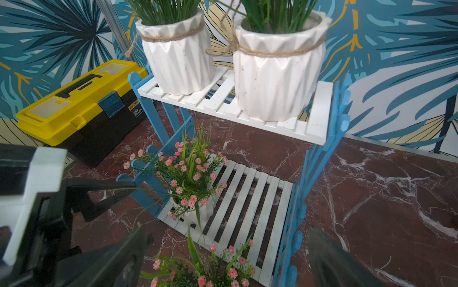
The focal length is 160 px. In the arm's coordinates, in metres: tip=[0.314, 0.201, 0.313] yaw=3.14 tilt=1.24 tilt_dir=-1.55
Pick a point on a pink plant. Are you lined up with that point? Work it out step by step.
Pink plant: at (232, 273)
Spot straight below the gripper: (235, 275)
Gap right in the picture ≈ -0.003 m
Gap up in the picture ≈ 0.002 m
Picture right, in the arm's axes = (cos(yaw), sin(yaw)) = (cos(3.14), sin(3.14)) = (-1.000, 0.002)
Picture up, in the arm's axes = (-sin(yaw), cos(yaw)) = (-0.002, -1.000)
Move = gap right · picture right + gap up · picture up = -0.003 · (-1.000, 0.002) + 0.002 · (-0.002, -1.000) = (0.003, -0.002) m
Goal = tip + move = (0.314, 0.201) + (0.003, -0.002) = (0.317, 0.199) m
Length of the move = √(0.003² + (-0.002)²) = 0.004 m
Lined up (within 0.02 m)? 0.004 < 0.02, so yes
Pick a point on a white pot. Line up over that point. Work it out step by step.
White pot: at (275, 83)
Spot straight below the gripper: (235, 275)
Gap right in the picture ≈ 0.048 m
Gap up in the picture ≈ 0.108 m
Picture right, in the arm's axes = (cos(yaw), sin(yaw)) = (cos(3.14), sin(3.14)) = (-1.000, 0.002)
Picture up, in the arm's axes = (-sin(yaw), cos(yaw)) = (-0.002, -1.000)
Move = gap right · picture right + gap up · picture up = 0.048 · (-1.000, 0.002) + 0.108 · (-0.002, -1.000) = (-0.048, -0.108) m
Goal = tip + move = (0.314, 0.201) + (-0.048, -0.108) = (0.266, 0.093) m
Length of the move = √((-0.048)² + (-0.108)²) = 0.118 m
Lined up before the move (within 0.02 m)? 0.118 ≥ 0.02, so no
